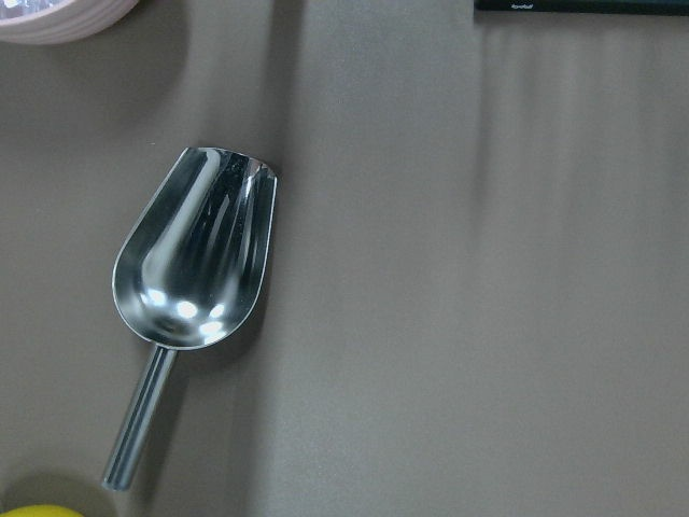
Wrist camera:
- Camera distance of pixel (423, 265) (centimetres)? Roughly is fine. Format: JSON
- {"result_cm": 36}
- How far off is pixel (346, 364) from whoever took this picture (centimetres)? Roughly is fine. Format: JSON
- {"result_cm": 36}
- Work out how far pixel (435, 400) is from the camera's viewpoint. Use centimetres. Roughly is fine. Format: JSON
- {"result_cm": 36}
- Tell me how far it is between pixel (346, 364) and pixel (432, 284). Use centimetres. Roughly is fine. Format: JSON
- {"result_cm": 9}
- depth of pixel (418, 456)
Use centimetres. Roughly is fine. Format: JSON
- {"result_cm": 36}
